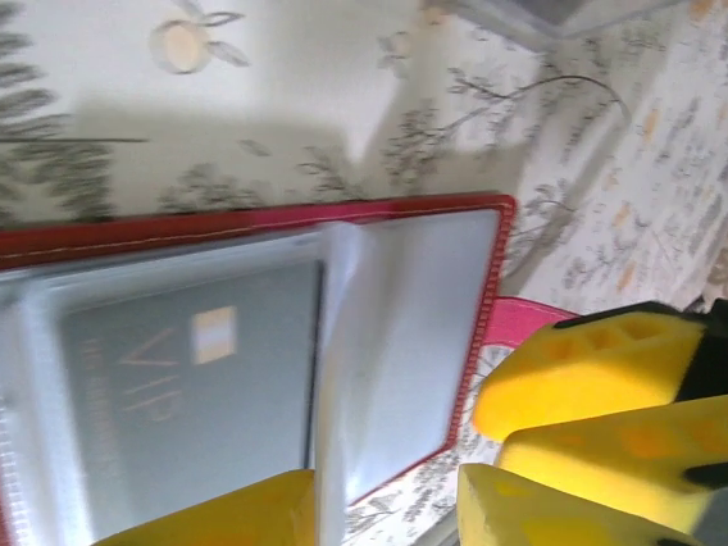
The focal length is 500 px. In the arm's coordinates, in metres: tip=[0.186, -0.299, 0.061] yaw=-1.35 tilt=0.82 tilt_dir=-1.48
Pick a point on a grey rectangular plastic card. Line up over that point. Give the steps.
Grey rectangular plastic card: at (183, 385)
Going straight down, the gripper lands at: (269, 400)
Gap right in the image ≈ -0.018 m
Gap up in the image ≈ 0.015 m
Image right, in the arm's axes = (cos(yaw), sin(yaw)) = (cos(-1.35), sin(-1.35)) = (0.219, -0.976)
Image up, in the arm's axes = (-sin(yaw), cos(yaw)) = (0.976, 0.219)
Move = gap right · image right + gap up · image up = -0.018 · (0.219, -0.976) + 0.015 · (0.976, 0.219) = (0.011, 0.021) m
Target = tip + move = (0.186, -0.299) + (0.011, 0.021) = (0.197, -0.278) m
Distance to move = √(0.011² + 0.021²) = 0.024 m
Lined up to begin with (within 0.02 m)? 0.024 ≥ 0.02, so no
